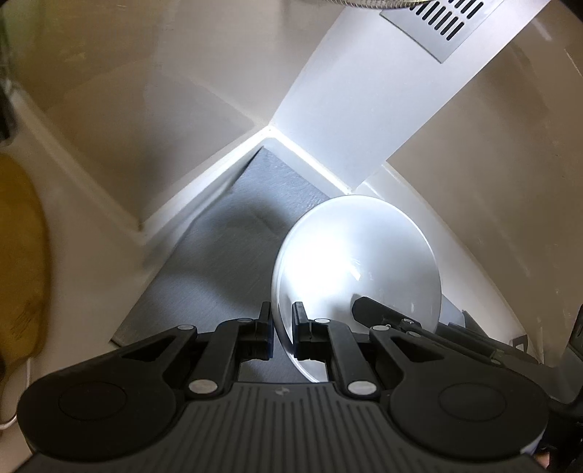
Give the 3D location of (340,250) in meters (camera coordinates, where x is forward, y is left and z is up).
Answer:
(0.185, -0.039, -0.006)

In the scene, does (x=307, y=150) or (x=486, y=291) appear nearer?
(x=307, y=150)

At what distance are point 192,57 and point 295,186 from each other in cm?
25.7

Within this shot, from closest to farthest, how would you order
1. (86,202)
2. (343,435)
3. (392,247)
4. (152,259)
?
(343,435) → (392,247) → (86,202) → (152,259)

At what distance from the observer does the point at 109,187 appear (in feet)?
0.620

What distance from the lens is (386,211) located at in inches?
6.62

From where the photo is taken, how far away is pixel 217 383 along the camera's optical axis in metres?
0.061

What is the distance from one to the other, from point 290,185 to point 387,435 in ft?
1.091

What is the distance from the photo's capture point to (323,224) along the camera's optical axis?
17.1cm

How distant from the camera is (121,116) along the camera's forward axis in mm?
124

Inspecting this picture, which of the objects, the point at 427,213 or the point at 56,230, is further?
the point at 427,213

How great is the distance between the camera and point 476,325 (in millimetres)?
468

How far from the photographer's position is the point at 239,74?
16.7 cm

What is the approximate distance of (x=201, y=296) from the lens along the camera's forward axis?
25.6cm

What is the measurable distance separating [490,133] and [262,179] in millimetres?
365

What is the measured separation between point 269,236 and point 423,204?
315 millimetres

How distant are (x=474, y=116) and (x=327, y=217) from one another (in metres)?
0.349

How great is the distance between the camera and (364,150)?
1.020ft

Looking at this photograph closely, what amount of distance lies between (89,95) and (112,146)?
0.135 feet

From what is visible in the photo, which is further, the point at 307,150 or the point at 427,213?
the point at 427,213

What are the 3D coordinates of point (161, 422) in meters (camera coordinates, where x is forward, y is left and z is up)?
(0.044, 0.026, -0.038)

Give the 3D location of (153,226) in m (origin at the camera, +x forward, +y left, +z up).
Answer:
(0.216, 0.114, 0.014)

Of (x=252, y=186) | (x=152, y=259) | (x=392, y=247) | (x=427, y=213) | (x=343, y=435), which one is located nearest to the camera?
(x=343, y=435)
